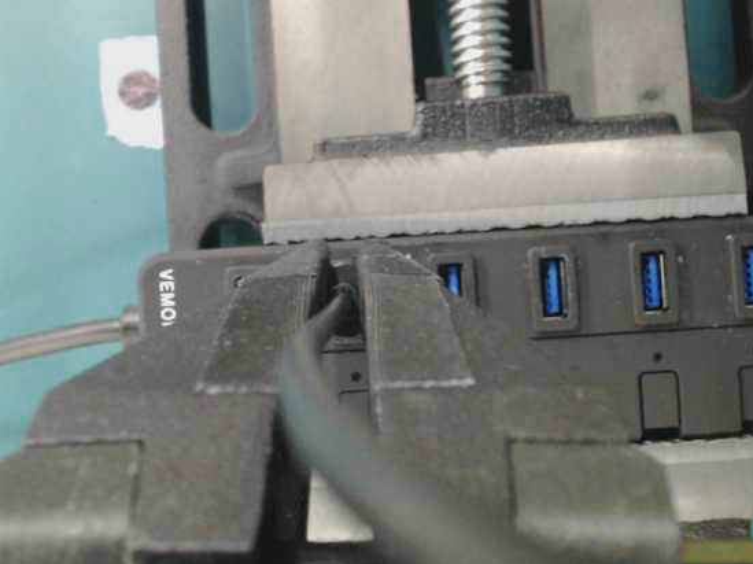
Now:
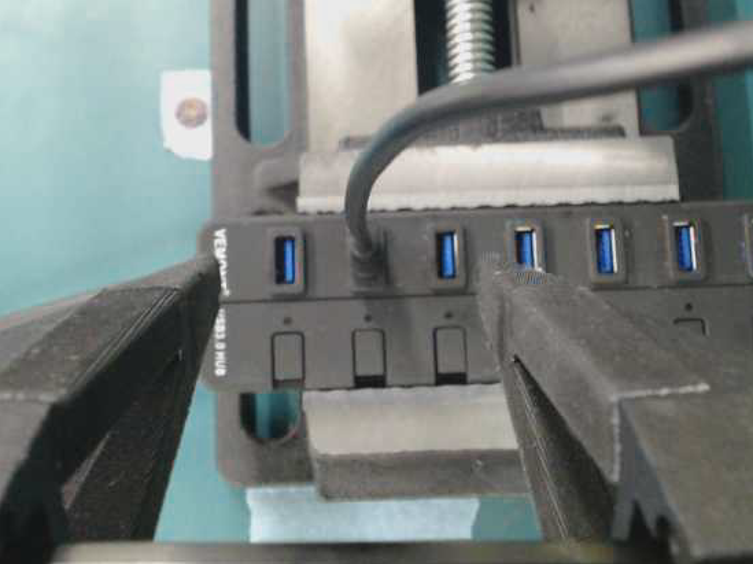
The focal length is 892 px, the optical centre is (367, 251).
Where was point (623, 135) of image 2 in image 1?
[676, 129]
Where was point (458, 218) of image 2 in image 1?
[466, 245]
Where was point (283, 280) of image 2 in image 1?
hidden
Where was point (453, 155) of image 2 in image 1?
[459, 163]
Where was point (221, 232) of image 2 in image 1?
[168, 273]
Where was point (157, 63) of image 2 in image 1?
[93, 27]
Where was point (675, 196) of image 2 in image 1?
[742, 209]
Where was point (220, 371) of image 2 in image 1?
hidden
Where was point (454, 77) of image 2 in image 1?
[459, 54]
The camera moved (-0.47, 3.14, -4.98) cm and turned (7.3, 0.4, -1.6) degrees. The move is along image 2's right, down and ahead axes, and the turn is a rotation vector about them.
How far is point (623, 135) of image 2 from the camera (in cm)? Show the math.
Same point in image 1: (676, 129)
Lens distortion: small
Without the rotation = (676, 129) rotated by (-7.3, -0.4, 1.6) degrees = (668, 252)
Parallax in y = 252 − 135 = 117 px
Pixels from centre = 252 − 251 = 1 px
Depth = (focal length × move down − pixels from centre × move ahead) ÷ parallax = (892 × 3.14 − 1 × (-4.98)) ÷ 117 = (2800.88 − (-4.98)) ÷ 117 = 2805.86 ÷ 117 = 24.0 cm
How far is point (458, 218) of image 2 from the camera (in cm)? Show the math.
Same point in image 1: (466, 245)
Lens distortion: small
Without the rotation = (466, 245) rotated by (-7.3, -0.4, 1.6) degrees = (459, 362)
Parallax in y = 362 − 218 = 144 px
Pixels from centre = 362 − 251 = 111 px
Depth = (focal length × move down − pixels from centre × move ahead) ÷ parallax = (892 × 3.14 − 111 × (-4.98)) ÷ 144 = (2800.88 − (-552.78)) ÷ 144 = 3353.66 ÷ 144 = 23.3 cm
